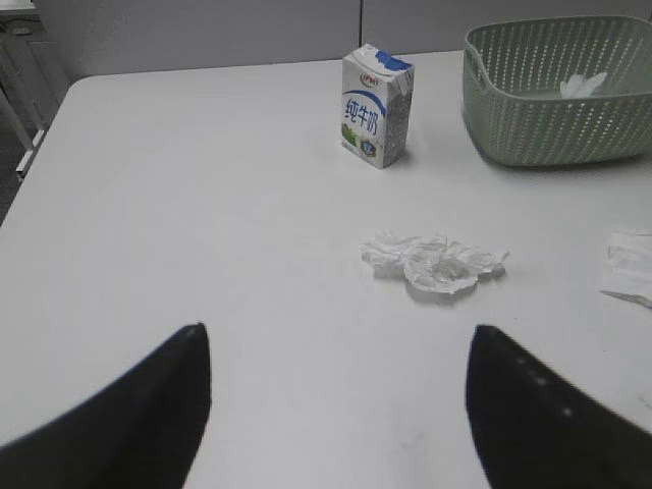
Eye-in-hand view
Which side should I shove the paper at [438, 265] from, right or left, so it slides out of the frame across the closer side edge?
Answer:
Left
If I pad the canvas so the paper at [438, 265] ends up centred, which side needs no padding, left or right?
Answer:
Left
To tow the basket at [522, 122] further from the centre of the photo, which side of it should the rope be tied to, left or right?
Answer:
Right
